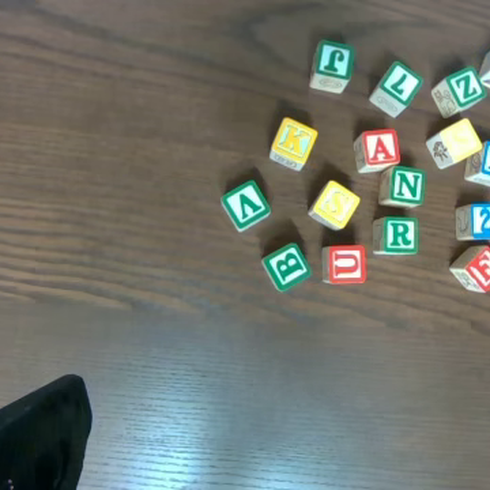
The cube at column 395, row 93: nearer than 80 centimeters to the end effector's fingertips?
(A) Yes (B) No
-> A
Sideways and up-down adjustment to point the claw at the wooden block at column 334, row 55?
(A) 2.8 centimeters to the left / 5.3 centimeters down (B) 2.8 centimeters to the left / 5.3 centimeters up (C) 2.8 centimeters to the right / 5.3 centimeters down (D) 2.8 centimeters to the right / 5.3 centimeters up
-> D
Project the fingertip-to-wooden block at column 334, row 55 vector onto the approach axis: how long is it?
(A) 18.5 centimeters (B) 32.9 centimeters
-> B
